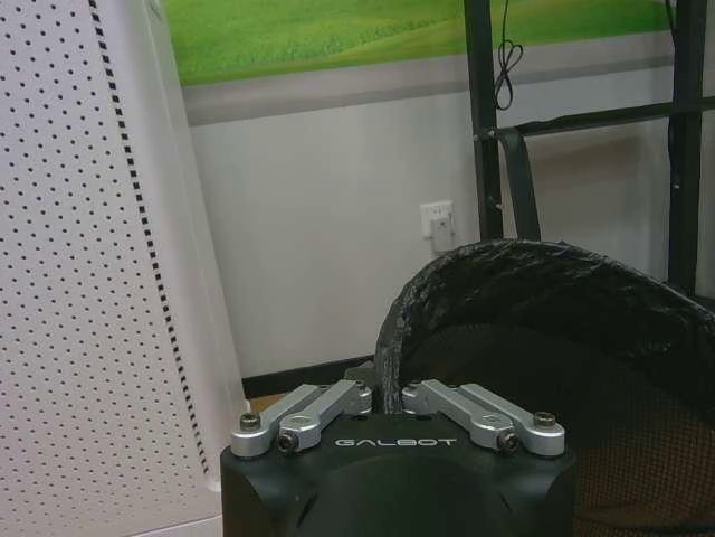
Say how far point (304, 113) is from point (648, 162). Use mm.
~930 mm.

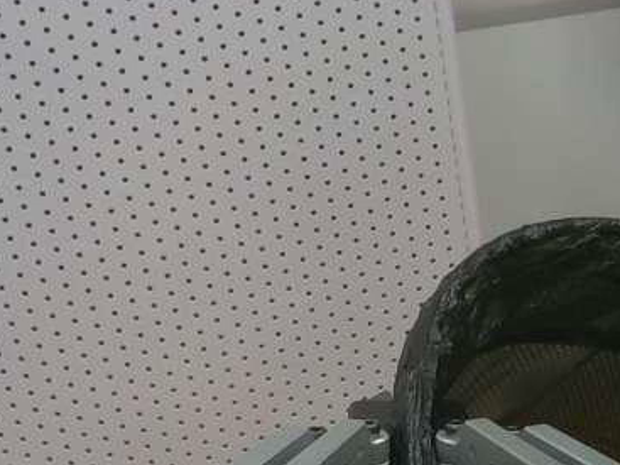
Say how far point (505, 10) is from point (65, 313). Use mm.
~880 mm.

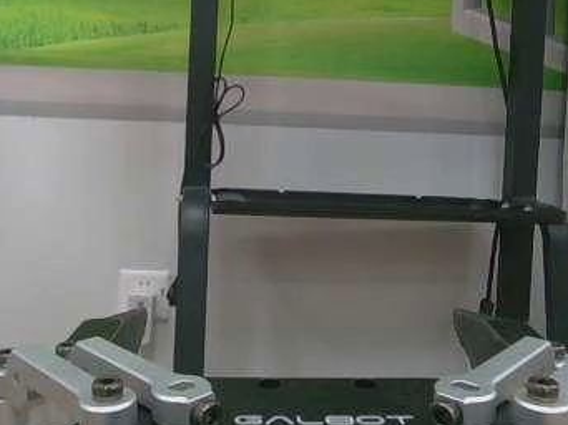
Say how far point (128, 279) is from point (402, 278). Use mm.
~485 mm.

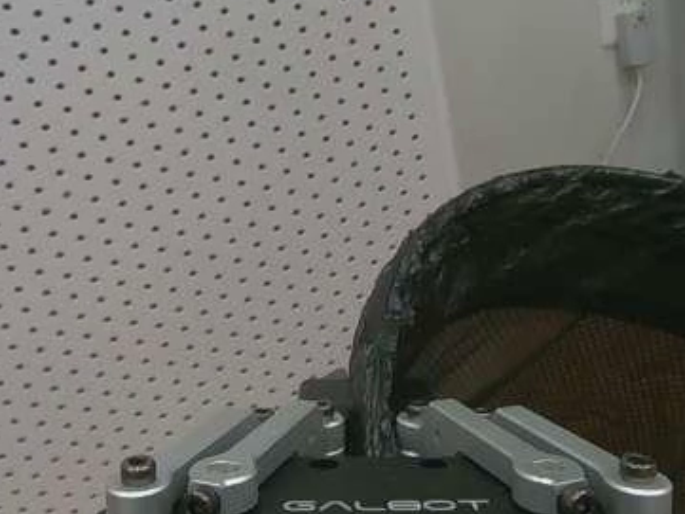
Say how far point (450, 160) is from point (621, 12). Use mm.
~718 mm.

